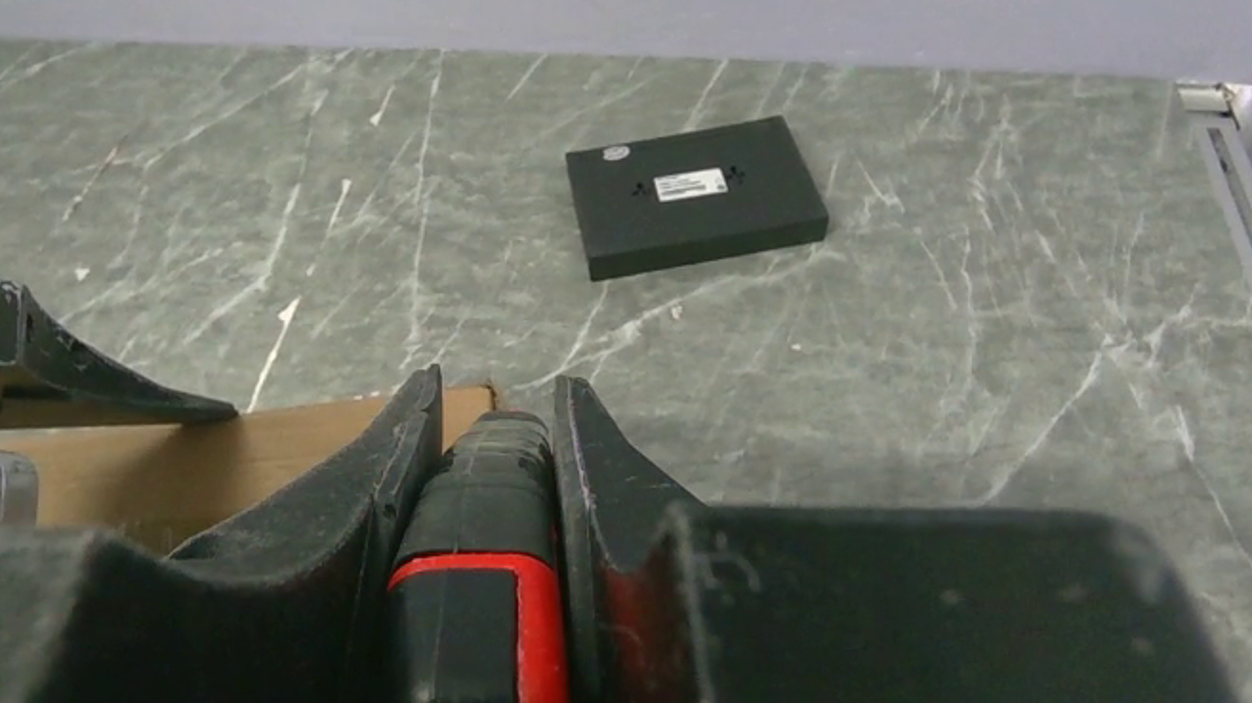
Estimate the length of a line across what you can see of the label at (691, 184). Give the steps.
Physical size ≈ 4.7 cm
Opposite edges: (657, 190), (724, 179)
Size in pixels = √((724 − 657)² + (190 − 179)²) = 68 px
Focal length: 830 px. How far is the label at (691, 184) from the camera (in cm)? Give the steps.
Depth = focal length × physical size / size in pixels = 830 × 4.7 / 68 = 57.4 cm
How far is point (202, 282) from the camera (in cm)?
59.4
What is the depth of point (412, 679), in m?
0.07
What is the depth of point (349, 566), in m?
0.07
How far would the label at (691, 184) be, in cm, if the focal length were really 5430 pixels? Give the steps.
Depth = focal length × physical size / size in pixels = 5430 × 4.7 / 68 = 375.3 cm
